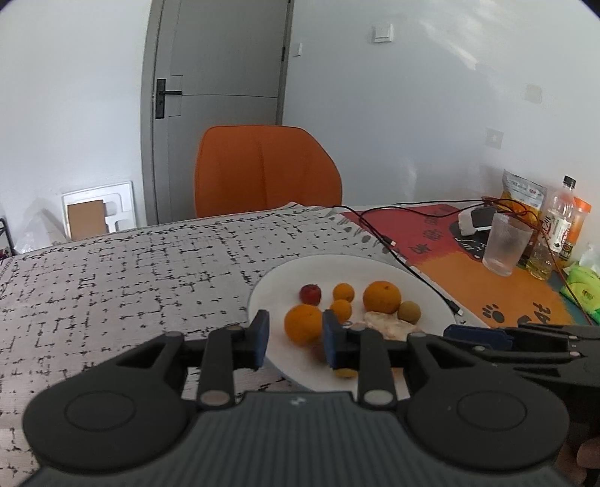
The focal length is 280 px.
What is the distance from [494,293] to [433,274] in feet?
0.38

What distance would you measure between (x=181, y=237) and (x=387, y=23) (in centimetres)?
112.5

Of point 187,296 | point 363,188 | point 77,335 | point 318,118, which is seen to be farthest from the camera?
point 318,118

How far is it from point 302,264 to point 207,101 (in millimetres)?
1492

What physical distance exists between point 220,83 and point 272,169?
1002 mm

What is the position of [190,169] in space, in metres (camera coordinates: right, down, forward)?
(-0.643, -0.487, 1.542)

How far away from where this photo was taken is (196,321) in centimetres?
26.4

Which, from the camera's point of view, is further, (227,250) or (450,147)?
(450,147)

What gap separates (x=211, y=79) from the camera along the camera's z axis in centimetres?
134.6

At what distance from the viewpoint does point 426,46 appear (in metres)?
0.72

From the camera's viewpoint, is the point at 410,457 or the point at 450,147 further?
the point at 450,147

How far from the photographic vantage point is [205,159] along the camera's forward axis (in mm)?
652

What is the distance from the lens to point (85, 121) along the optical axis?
3.518ft

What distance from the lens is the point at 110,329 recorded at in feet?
0.75

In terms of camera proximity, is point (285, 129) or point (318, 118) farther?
point (318, 118)

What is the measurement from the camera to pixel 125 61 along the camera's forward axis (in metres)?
1.03

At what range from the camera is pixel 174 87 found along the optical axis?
1263mm

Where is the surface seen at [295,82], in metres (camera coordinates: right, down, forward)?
(-0.012, -1.013, 1.469)

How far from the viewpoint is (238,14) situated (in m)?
1.20

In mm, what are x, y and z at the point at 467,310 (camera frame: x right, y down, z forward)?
(221, 78, 308)

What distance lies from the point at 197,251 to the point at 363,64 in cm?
110.9

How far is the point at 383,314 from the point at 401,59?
102.0 cm

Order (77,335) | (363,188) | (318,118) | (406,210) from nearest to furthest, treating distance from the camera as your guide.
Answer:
(77,335) < (406,210) < (363,188) < (318,118)
